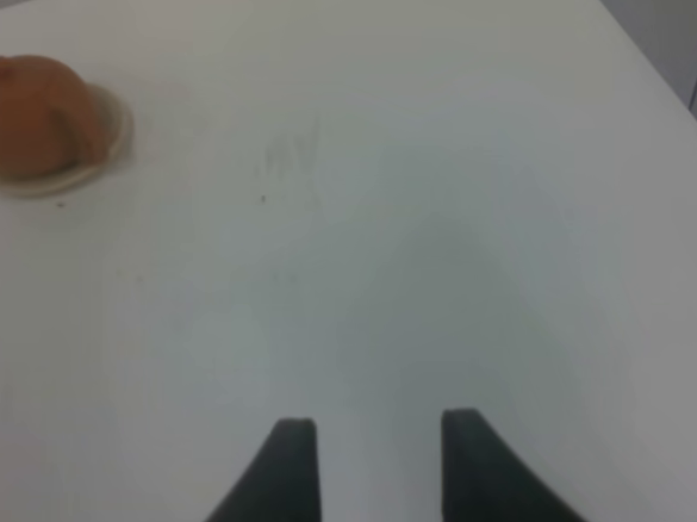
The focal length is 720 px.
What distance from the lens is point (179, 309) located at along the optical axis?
43.5 cm

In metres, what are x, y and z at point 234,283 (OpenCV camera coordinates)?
(-0.070, 0.014, 0.441)

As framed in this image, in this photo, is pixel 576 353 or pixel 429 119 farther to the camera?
pixel 429 119

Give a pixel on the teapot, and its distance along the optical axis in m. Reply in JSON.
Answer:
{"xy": [30, 125], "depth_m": 0.471}

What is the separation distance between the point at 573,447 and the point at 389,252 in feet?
0.51

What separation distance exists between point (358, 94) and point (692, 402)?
30.6 centimetres

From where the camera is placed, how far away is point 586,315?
392mm

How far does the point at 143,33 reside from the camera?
2.047 ft

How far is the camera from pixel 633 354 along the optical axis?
0.37 m

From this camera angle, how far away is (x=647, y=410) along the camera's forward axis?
0.35 m

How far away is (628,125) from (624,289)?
13.0cm

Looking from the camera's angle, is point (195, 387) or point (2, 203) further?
point (2, 203)

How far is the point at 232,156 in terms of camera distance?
0.51 metres

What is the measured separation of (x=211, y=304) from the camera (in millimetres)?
434

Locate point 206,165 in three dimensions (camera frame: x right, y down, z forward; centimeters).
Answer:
(-10.0, -6.8, 50.9)

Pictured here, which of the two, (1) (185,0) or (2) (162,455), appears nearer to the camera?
(2) (162,455)

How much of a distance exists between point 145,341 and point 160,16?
13.40 inches

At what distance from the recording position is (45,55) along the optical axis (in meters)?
0.63
